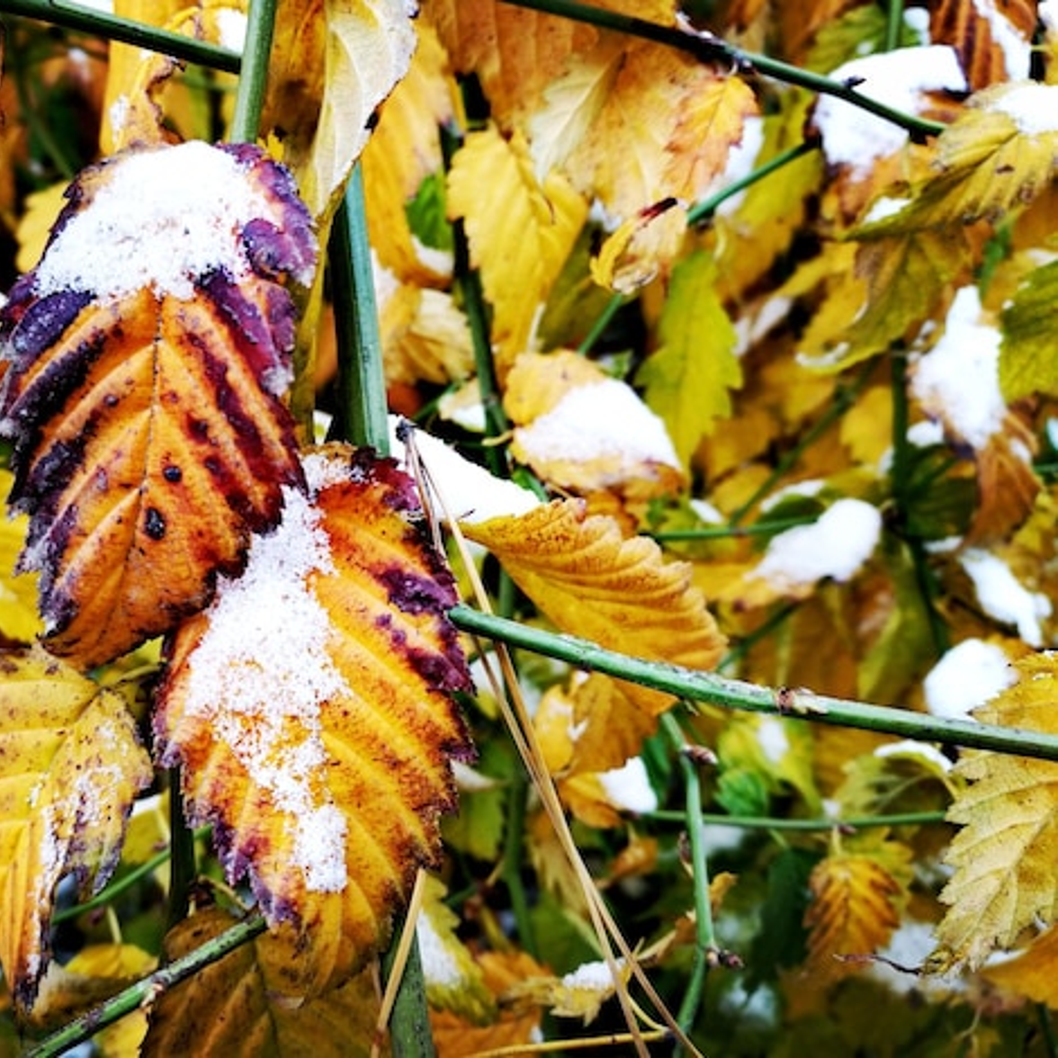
1. Quick one: depth of the green stem at <798, 822>, in mm?
193 mm
